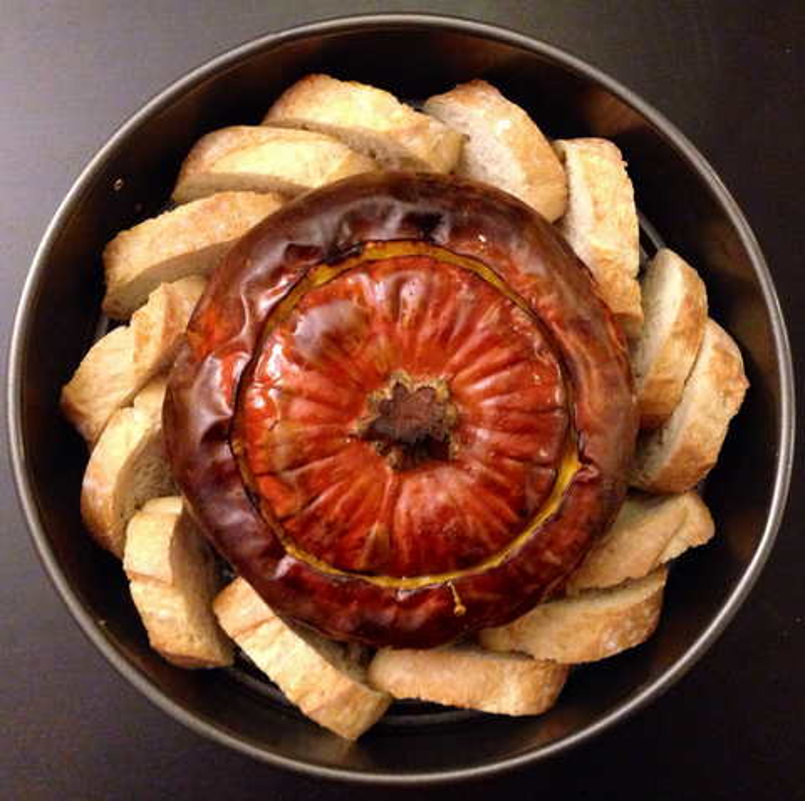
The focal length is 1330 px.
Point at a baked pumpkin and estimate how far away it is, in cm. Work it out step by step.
Pixel: (403, 411)
Edges: (396, 645), (410, 173)
Apparent size = √((410 − 396)² + (645 − 173)²) = 472 px
True size ≈ 14.6 cm
Distance from the camera = focal length × true size ÷ apparent size = 1330 × 14.6 ÷ 472 = 41.1 cm
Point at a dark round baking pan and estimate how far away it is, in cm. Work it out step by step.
Pixel: (411, 76)
Edges: (29, 277), (780, 505)
Apparent size = √((780 − 29)² + (505 − 277)²) = 785 px
True size ≈ 27.9 cm
Distance from the camera = focal length × true size ÷ apparent size = 1330 × 27.9 ÷ 785 = 47.3 cm
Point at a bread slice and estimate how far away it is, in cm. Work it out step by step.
Pixel: (265, 163)
Edges: (181, 168), (373, 160)
Apparent size = √((373 − 181)² + (168 − 160)²) = 192 px
True size ≈ 6.7 cm
Distance from the camera = focal length × true size ÷ apparent size = 1330 × 6.7 ÷ 192 = 46.4 cm
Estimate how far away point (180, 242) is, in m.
0.460
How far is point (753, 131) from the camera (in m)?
0.552
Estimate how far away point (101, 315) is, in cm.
49.2
